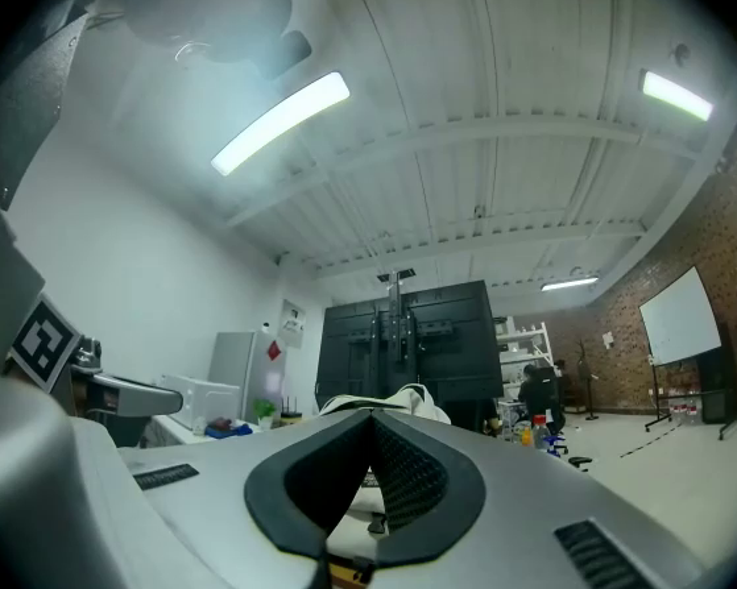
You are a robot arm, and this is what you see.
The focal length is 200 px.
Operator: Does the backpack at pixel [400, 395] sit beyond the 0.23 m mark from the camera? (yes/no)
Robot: Yes.
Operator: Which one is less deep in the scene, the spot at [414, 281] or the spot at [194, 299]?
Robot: The spot at [194, 299].
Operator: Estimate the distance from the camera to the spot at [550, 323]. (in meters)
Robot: About 3.35 m.
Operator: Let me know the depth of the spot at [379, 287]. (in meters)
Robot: About 3.90 m.
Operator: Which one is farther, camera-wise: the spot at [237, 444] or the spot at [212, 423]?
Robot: The spot at [212, 423].
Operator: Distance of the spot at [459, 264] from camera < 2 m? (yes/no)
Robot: No.
